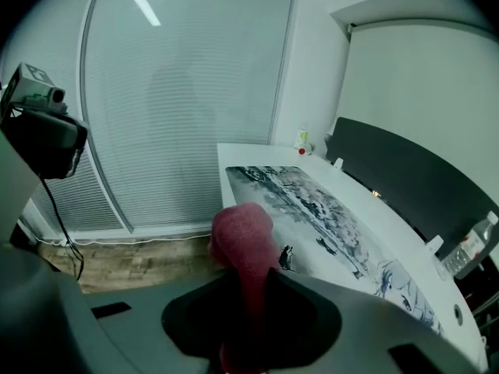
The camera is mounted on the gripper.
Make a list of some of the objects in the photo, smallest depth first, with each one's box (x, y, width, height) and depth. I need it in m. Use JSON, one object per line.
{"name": "desk mat", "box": [226, 166, 217, 169], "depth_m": 0.242}
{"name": "small bottle", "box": [298, 142, 17, 14], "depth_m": 0.717}
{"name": "small bottle", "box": [294, 127, 13, 22], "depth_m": 0.773}

